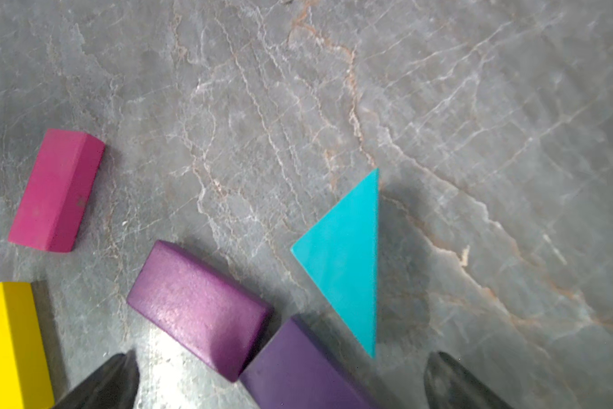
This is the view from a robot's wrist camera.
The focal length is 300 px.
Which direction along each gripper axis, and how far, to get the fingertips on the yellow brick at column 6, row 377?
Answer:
12.5 centimeters to the left, 4.2 centimeters down, 2.4 centimeters forward
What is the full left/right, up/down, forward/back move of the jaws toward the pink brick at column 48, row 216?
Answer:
11.9 centimeters to the left, 1.1 centimeters up, 6.9 centimeters forward
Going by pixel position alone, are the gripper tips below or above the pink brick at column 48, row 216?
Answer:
below
